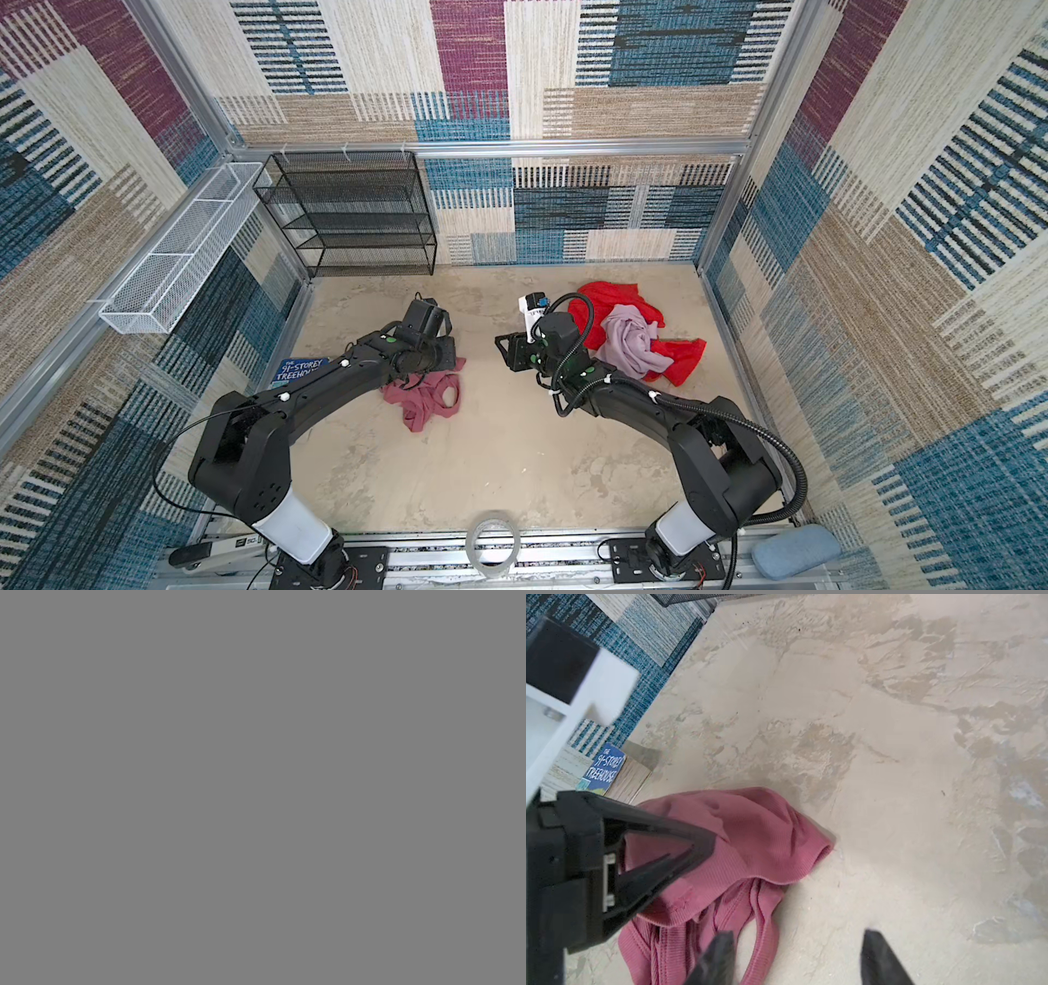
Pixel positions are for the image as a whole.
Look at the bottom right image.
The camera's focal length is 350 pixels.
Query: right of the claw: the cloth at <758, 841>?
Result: Nope
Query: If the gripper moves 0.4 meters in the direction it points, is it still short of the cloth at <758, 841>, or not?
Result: Nope
